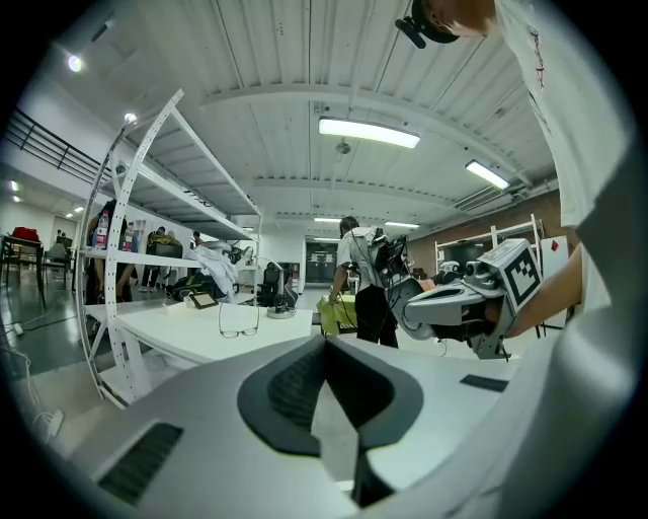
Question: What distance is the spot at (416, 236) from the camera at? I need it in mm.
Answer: 4726

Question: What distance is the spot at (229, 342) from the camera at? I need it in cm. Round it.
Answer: 40

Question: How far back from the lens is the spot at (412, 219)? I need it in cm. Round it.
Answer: 452

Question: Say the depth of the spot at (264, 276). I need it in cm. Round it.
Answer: 329

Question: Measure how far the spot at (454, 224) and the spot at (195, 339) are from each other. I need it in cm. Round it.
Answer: 593

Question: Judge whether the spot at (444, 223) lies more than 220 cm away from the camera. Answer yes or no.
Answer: Yes

